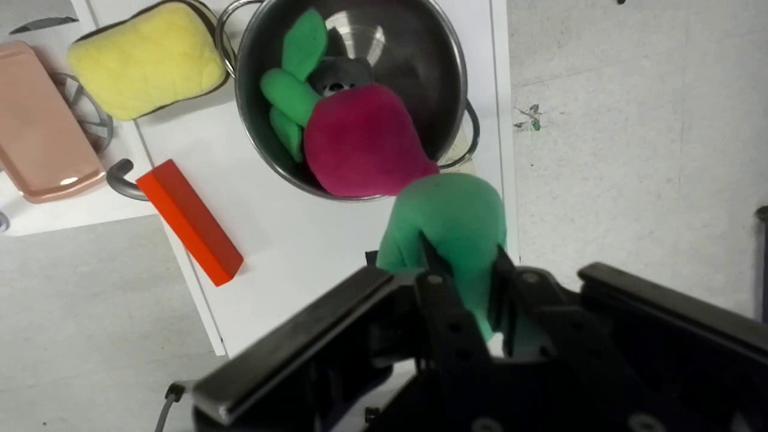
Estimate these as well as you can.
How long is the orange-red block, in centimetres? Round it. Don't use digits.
Nine centimetres.
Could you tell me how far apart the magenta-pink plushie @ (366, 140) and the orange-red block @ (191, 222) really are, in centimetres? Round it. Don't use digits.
Fifteen centimetres.
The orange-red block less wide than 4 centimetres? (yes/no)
Yes.
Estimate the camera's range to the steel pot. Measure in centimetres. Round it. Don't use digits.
Twenty-five centimetres.
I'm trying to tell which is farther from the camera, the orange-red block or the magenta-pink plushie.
The orange-red block.
